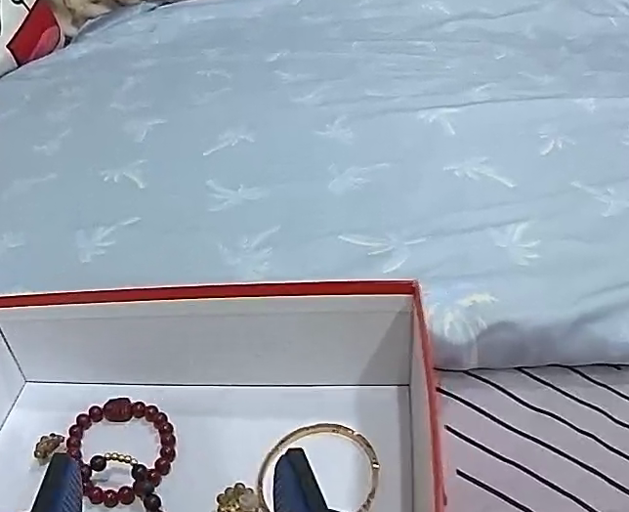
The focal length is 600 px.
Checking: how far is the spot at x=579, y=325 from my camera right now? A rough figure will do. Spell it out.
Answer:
Twenty-nine centimetres.
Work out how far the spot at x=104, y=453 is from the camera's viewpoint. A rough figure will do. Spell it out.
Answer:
Twenty-eight centimetres.
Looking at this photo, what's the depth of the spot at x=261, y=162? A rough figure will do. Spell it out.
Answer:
Forty-five centimetres.
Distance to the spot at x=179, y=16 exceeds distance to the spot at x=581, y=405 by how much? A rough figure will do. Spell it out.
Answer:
Sixty centimetres.
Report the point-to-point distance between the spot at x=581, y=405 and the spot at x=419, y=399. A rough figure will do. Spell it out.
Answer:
Ten centimetres.
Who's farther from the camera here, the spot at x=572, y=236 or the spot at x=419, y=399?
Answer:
The spot at x=572, y=236.
